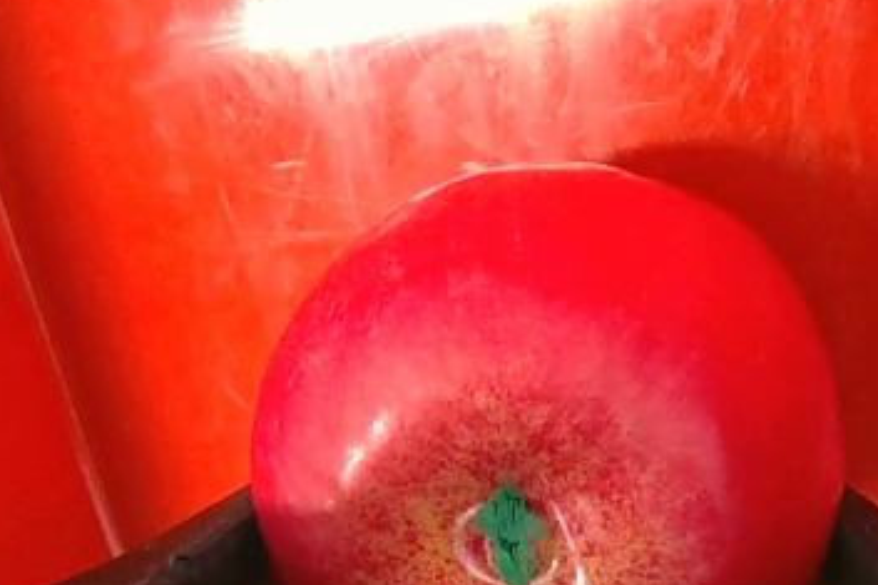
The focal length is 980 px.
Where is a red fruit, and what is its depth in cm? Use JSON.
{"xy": [548, 444], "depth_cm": 10.5}
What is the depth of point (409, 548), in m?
0.109
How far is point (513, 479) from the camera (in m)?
0.106
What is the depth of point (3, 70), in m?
0.188
